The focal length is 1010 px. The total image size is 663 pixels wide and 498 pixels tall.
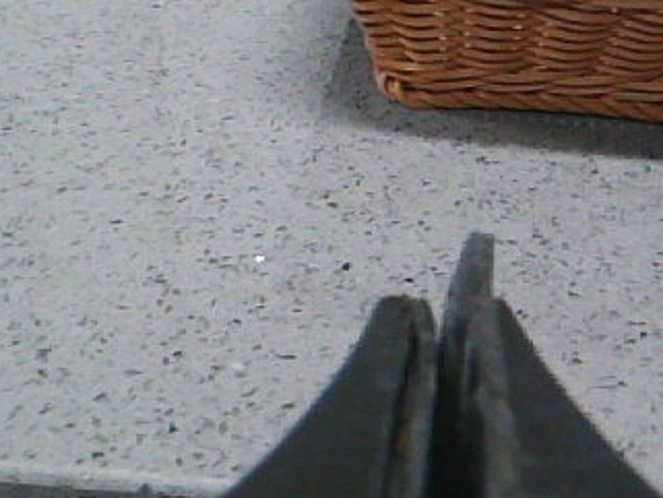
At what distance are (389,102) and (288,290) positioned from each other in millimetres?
102

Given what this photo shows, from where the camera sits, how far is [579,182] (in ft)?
0.925

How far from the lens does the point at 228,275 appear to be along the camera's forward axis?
244mm

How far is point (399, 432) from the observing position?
8.3 cm

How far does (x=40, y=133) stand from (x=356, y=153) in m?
0.089

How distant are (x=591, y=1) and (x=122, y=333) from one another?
0.478ft

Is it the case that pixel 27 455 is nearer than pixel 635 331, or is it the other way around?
pixel 27 455

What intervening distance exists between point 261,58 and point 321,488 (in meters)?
0.284

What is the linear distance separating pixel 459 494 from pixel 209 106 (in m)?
0.242

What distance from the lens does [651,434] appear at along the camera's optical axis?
0.203 m

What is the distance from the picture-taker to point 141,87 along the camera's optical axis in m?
0.323

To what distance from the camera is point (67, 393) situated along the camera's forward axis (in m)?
0.212

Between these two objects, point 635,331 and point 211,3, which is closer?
point 635,331

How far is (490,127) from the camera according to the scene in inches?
12.12

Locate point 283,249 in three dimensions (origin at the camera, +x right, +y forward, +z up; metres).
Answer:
(-0.012, 0.253, 0.000)

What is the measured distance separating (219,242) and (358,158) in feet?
0.181

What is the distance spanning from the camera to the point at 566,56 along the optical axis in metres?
0.287

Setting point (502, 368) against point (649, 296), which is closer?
point (502, 368)

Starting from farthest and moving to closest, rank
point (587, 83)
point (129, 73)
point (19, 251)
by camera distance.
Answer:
point (129, 73) > point (587, 83) > point (19, 251)

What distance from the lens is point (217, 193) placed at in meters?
0.274

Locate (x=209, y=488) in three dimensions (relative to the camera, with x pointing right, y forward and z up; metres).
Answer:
(-0.021, 0.193, -0.043)

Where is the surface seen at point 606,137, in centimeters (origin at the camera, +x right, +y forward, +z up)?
(8.5, 30.5, 3.4)

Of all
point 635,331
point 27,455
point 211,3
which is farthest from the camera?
point 211,3
